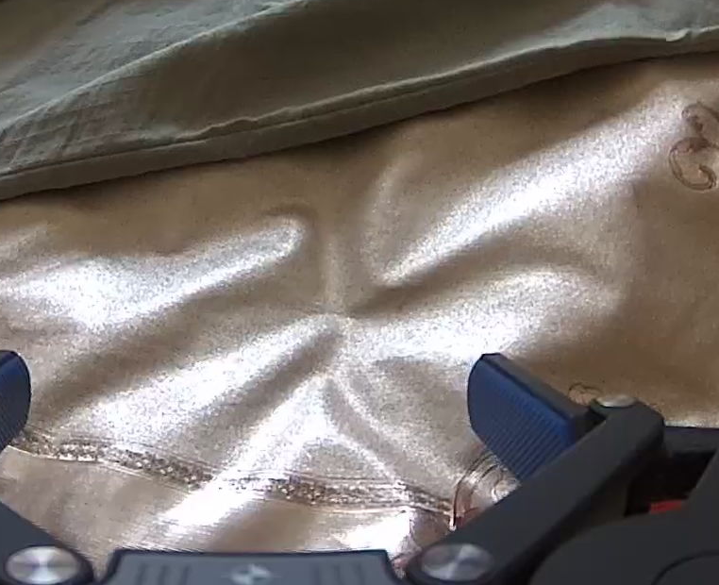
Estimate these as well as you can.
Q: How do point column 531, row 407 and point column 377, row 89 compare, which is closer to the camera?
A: point column 531, row 407
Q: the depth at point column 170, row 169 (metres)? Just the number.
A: 0.236
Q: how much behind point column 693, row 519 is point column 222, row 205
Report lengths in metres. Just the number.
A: 0.162
